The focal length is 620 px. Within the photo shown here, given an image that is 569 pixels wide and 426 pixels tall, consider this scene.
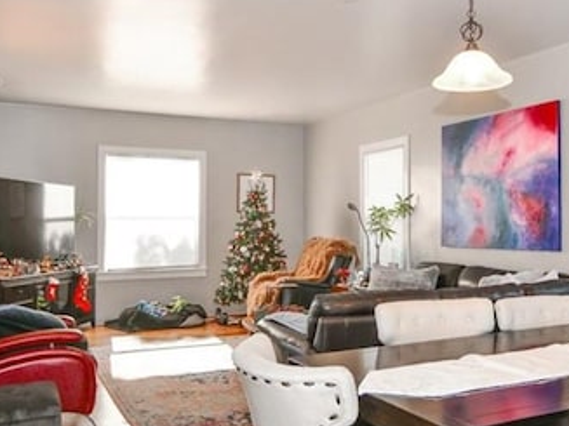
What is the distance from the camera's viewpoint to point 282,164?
8886mm

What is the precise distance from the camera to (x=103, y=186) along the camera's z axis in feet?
26.1

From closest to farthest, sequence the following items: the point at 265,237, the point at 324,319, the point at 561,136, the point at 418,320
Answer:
the point at 418,320 < the point at 324,319 < the point at 561,136 < the point at 265,237

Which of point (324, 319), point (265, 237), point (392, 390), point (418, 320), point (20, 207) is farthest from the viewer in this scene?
point (265, 237)

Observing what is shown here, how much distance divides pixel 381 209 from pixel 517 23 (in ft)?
9.58

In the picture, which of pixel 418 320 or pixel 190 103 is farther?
pixel 190 103

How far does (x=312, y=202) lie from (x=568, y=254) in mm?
4537

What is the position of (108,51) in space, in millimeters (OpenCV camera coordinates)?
(-1409, -1315, 5193)

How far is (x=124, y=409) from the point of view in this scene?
437 centimetres

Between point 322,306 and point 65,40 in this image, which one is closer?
point 322,306

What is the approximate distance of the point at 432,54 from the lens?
5.02 meters

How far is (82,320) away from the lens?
7234 millimetres

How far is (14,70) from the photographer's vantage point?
19.6 ft

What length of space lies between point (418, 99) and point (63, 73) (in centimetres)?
348

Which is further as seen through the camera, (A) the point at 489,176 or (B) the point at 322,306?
(A) the point at 489,176

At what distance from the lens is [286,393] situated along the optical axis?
1.60 meters

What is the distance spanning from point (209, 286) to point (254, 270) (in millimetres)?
852

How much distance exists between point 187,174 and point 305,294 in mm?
2922

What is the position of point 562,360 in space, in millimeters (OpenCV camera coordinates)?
(1023, 543, 2170)

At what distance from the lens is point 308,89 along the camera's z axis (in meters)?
6.49

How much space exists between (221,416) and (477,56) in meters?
2.80

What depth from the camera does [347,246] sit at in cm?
712

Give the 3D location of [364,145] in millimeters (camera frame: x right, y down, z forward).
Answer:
(972, -812, 7330)
